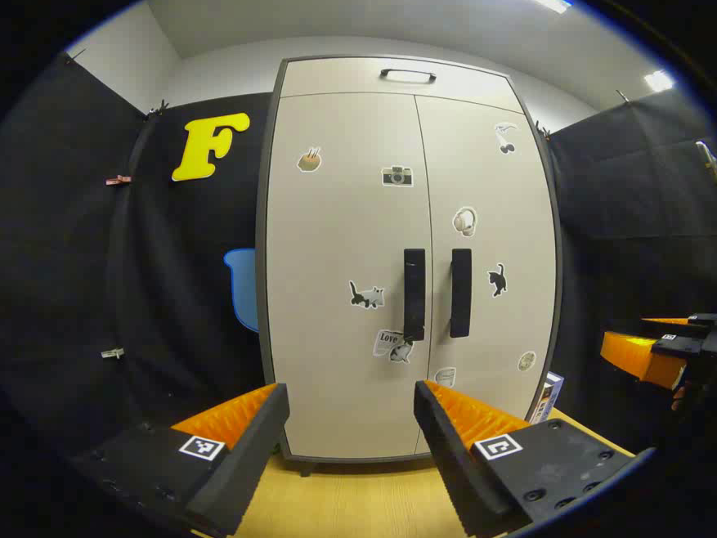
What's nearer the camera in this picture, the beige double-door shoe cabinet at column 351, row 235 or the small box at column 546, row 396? beige double-door shoe cabinet
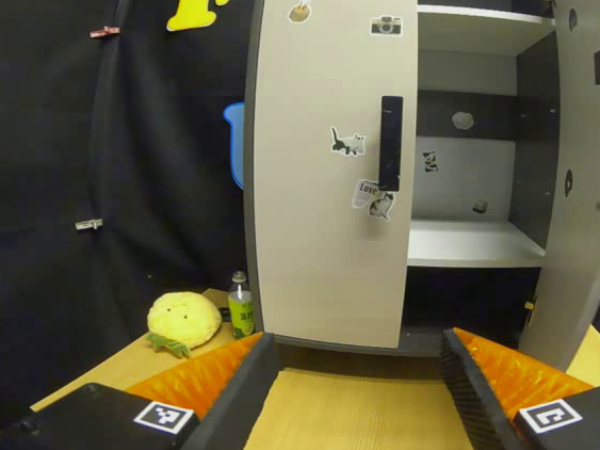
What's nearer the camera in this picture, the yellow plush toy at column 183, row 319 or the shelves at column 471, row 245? shelves
